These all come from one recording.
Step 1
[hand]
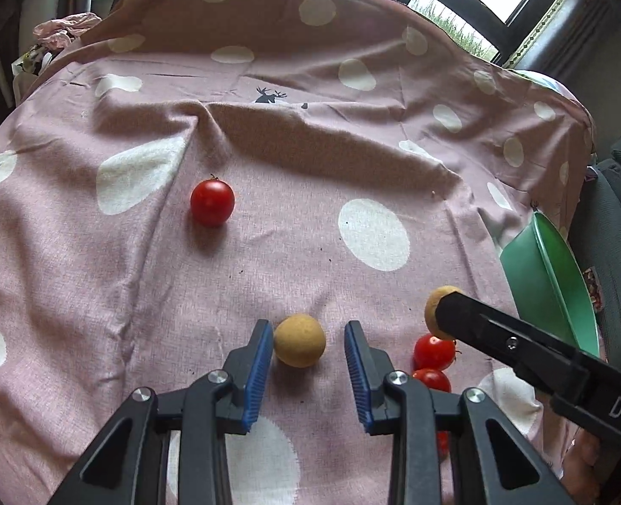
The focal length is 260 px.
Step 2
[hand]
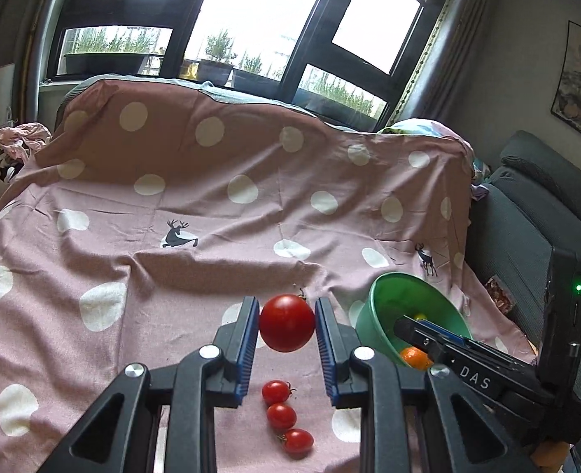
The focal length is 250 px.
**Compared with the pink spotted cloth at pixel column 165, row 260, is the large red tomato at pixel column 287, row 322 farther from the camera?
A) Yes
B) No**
B) No

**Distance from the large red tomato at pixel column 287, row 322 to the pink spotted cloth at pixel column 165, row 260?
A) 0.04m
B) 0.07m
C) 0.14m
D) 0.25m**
D) 0.25m

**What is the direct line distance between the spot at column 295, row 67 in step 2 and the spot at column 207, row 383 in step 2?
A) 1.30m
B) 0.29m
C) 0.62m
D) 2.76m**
A) 1.30m

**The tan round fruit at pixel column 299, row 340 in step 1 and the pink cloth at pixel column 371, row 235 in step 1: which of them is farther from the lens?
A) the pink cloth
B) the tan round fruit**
A) the pink cloth

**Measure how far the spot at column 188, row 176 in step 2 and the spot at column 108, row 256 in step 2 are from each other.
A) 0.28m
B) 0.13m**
A) 0.28m

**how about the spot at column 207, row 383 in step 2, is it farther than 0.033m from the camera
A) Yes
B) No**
A) Yes

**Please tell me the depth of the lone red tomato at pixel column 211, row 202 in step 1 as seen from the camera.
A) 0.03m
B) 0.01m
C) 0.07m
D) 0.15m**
D) 0.15m

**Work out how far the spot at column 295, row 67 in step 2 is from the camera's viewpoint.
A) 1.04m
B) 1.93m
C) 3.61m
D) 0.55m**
A) 1.04m

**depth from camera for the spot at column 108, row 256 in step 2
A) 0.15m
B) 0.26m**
B) 0.26m

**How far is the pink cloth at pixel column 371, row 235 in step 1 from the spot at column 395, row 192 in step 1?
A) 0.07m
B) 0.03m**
A) 0.07m

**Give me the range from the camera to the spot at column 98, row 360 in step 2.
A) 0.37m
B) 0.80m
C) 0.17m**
C) 0.17m

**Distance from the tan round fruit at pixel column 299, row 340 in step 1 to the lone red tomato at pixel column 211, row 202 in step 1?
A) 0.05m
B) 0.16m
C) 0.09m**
C) 0.09m

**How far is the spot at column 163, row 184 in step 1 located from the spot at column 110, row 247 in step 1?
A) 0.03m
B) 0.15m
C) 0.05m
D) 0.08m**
C) 0.05m

